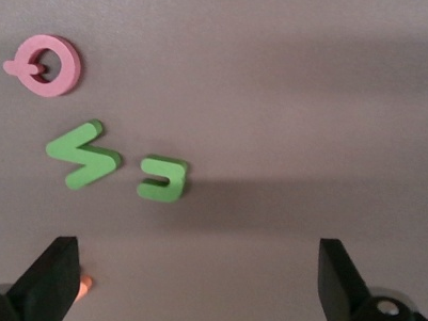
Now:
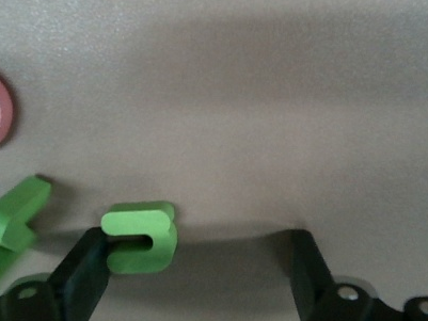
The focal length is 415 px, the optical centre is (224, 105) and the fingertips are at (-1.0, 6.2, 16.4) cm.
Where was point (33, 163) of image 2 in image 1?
[91, 105]
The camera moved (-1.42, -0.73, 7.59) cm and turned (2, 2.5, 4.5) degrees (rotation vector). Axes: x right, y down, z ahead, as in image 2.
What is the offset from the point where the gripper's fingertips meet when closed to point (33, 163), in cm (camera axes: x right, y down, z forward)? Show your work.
Match in image 1: (91, 105)
Lens distortion: small
Corrected for the turn = (91, 105) rotated by (-2, -2.5, -4.5) degrees = (72, 131)
Shift in x = 72 - 33 = 39 px
Pixels from centre = 72 - 224 = -152 px
Depth = (focal length * move right - pixels from centre * move ahead) / shift = (415 * (-1.42) - (-152) * 7.59) / 39 = (-589.3 - (-1153.68)) / 39 = 564.38 / 39 = 14.5 cm
Right of the camera = (x - centre x) * depth / focal length = (33 - 224) * 14.5 / 415 = -6.7 cm
Down from the camera = (y - centre y) * depth / focal length = (163 - 105) * 14.5 / 415 = 2.0 cm
From the fingertips = (right, down, depth) - fingertips = (-6.7, 2.0, 14.5) - (-1.0, 6.2, 16.4) = (-5.7, -4.2, -1.9) cm
Would the fingertips close on that exact spot? no
